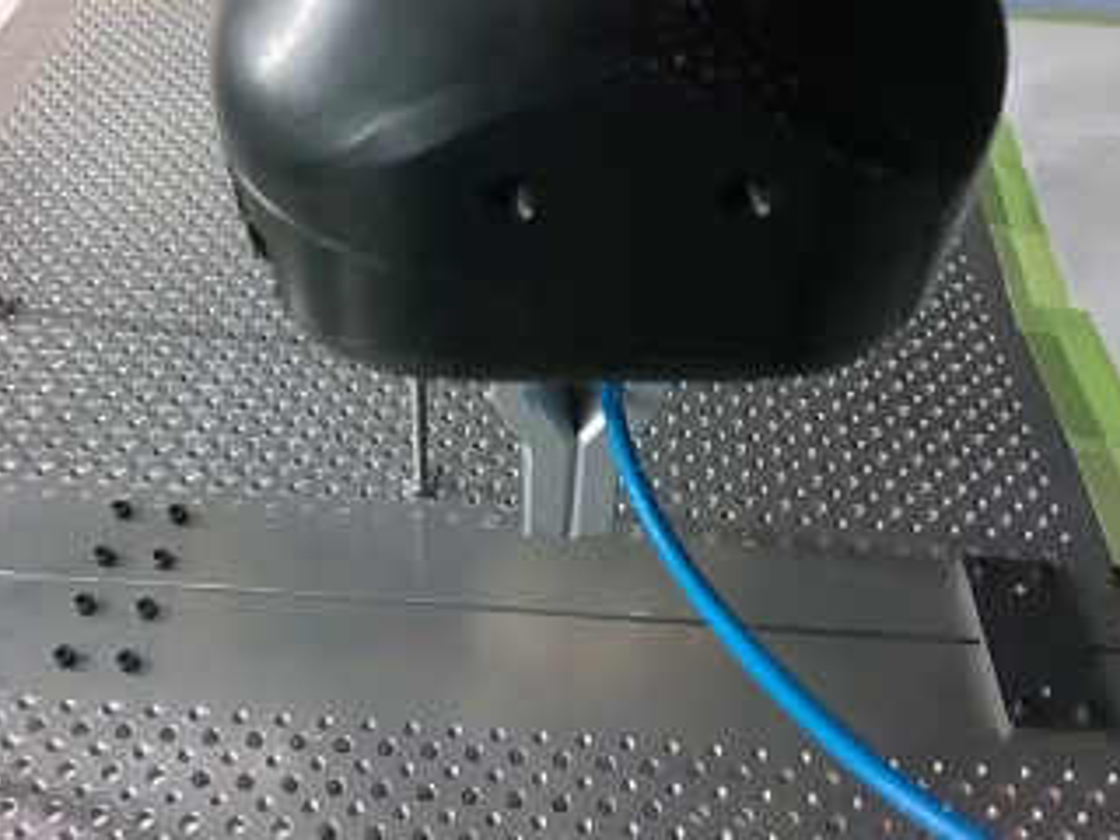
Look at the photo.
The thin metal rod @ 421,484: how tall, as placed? Around 6.9 cm
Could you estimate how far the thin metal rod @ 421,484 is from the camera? Around 58.6 cm
